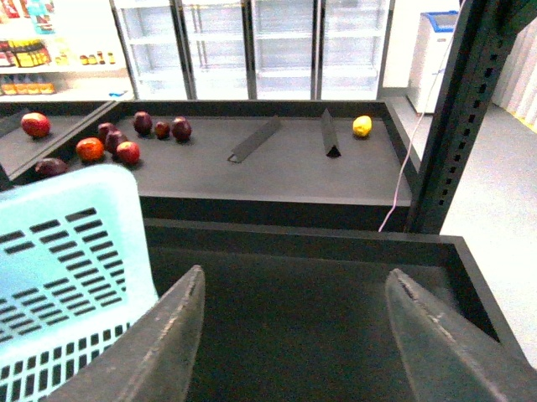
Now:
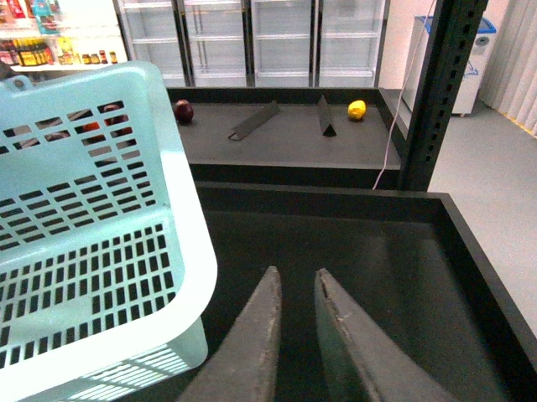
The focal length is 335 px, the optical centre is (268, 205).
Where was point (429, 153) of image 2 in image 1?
[443, 196]
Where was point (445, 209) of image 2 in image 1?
[459, 256]
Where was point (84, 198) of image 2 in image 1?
[56, 298]
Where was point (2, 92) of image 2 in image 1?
out of view
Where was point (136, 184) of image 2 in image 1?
[114, 280]
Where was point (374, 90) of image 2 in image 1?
[380, 103]
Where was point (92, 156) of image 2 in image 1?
[62, 261]
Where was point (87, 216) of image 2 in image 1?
[61, 314]
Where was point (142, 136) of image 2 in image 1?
[119, 238]
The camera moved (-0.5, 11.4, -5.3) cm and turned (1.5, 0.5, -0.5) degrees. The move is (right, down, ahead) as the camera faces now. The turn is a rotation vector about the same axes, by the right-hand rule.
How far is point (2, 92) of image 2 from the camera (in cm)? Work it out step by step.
In image 1: out of view, so can't triangulate
Depth by eye ≈ 30.4 cm
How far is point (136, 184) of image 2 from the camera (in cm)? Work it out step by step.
In image 1: (114, 280)
Lens distortion: small
With the camera's turn undone = (114, 280) rotated by (-1.5, -0.5, 0.5) degrees = (109, 288)
Shift in y = 288 - 184 = 104 px
Pixels from centre = 288 - 205 = 83 px
Depth = (focal length * move down - pixels from centre * move ahead) / shift = (335 * 11.4 - 83 * (-5.3)) / 104 = (3819 - (-439.9)) / 104 = 4258.9 / 104 = 41.0 cm
